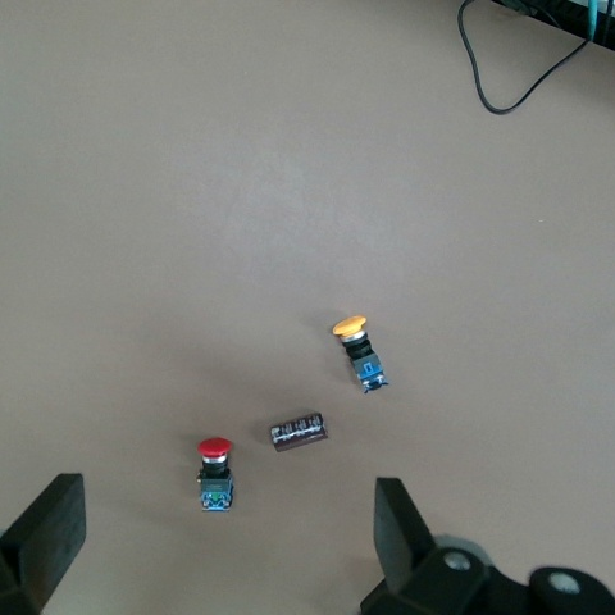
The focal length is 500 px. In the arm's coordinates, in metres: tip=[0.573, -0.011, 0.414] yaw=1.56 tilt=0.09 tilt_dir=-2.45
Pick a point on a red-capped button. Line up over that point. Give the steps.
Red-capped button: pixel (217, 447)
Spot straight below the gripper: (275, 343)
Gap right in the picture ~ -0.069 m
Gap up in the picture ~ -0.117 m
Picture right, in the arm's axes = (cos(yaw), sin(yaw)) = (cos(1.56), sin(1.56)) = (0.011, 1.000)
Picture up, in the arm's axes = (-sin(yaw), cos(yaw)) = (-1.000, 0.011)
Move = gap right * picture right + gap up * picture up = -0.069 * (0.011, 1.000) + (-0.117) * (-1.000, 0.011) = (0.116, -0.070) m
New position = tip + move = (0.573, -0.011) + (0.116, -0.070) = (0.689, -0.081) m
Distance to move = sqrt(0.116**2 + (-0.070)**2) = 0.135 m
Lined up to begin with (within 0.02 m)? 0.135 >= 0.02, so no
